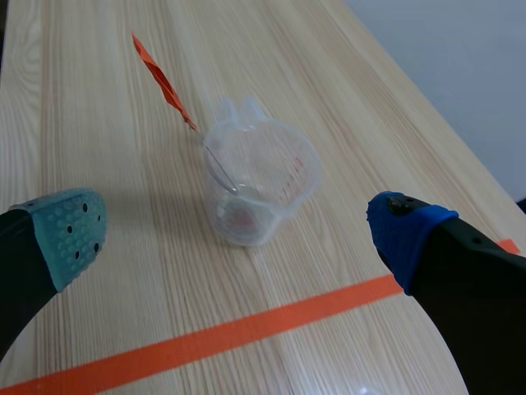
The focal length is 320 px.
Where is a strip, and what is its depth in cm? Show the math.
Pixel: (103, 374)
Edges: (197, 332), (205, 357)
Span in pixels = sqrt((205 - 197)**2 + (357 - 332)**2) = 26 px
Real span ~ 1.9 cm
Distance = focal length * real span / span in pixels = 320 * 1.9 / 26 = 23.4 cm
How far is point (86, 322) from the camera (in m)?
0.229
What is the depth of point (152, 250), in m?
0.273
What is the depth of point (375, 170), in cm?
40.7
